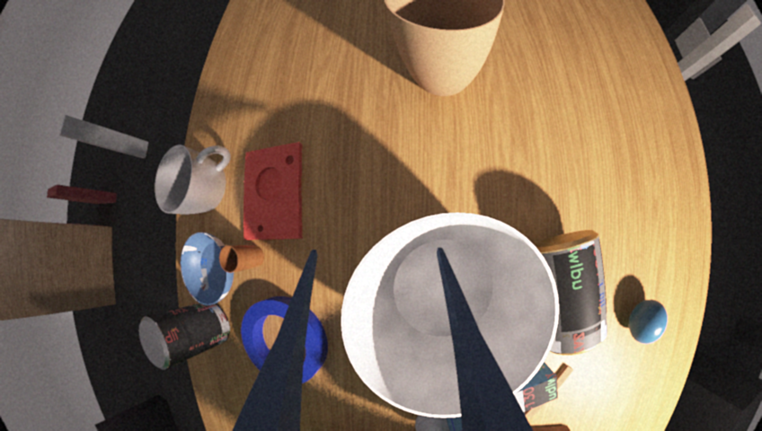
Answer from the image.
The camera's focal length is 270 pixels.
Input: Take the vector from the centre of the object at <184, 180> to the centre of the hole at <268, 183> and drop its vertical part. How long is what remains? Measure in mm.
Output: 117 millimetres.
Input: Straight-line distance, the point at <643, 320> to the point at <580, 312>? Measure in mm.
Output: 135 millimetres.
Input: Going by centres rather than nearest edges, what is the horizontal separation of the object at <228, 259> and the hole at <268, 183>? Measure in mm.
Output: 94 millimetres.
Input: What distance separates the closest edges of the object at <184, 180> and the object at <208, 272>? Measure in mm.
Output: 27 millimetres.
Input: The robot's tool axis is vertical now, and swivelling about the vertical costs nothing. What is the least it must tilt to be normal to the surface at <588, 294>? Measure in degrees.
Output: 2 deg.
